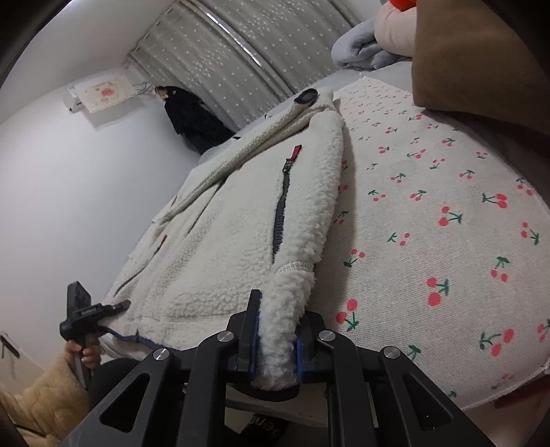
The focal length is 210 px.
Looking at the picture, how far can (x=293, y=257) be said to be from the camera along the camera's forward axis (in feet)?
0.372

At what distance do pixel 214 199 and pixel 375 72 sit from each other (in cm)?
66.0

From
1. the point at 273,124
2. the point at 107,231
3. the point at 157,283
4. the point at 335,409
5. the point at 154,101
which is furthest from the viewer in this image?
the point at 154,101

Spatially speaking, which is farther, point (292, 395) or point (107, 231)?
point (107, 231)

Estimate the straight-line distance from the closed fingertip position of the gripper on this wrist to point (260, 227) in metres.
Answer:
0.076

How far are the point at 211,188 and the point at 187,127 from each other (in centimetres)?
225.4

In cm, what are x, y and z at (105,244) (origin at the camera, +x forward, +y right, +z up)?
(129.9, -137.7, -1.0)

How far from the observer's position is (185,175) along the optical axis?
2228mm

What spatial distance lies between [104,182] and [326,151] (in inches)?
80.84

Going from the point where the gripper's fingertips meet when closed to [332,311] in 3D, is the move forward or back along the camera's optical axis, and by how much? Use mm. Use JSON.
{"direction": "back", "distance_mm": 22}

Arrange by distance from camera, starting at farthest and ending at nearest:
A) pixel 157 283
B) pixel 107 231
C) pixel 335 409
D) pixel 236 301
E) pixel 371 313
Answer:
1. pixel 107 231
2. pixel 157 283
3. pixel 236 301
4. pixel 371 313
5. pixel 335 409

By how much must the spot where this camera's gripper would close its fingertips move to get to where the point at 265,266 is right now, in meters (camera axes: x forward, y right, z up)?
(0.014, -0.009, 0.021)

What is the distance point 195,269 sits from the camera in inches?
8.62

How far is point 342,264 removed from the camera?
0.123 m

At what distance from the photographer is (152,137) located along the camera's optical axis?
6.366 ft

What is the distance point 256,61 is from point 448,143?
8.459 ft

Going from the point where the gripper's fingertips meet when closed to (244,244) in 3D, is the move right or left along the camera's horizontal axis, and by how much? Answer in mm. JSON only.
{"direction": "left", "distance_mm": 30}

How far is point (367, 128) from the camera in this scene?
8.73 inches

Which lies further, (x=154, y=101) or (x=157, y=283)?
(x=154, y=101)

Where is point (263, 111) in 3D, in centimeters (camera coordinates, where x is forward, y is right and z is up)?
(220.0, -17.1, 157.0)

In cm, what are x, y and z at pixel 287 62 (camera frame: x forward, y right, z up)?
(176.4, 11.4, 203.6)

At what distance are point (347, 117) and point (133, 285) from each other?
480 mm

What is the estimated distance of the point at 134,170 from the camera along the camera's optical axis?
168.2 centimetres

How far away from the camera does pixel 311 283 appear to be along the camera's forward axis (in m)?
0.106

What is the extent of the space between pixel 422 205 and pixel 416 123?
132mm

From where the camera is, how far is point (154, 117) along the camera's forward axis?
6.576ft

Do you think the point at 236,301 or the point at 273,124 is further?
the point at 273,124
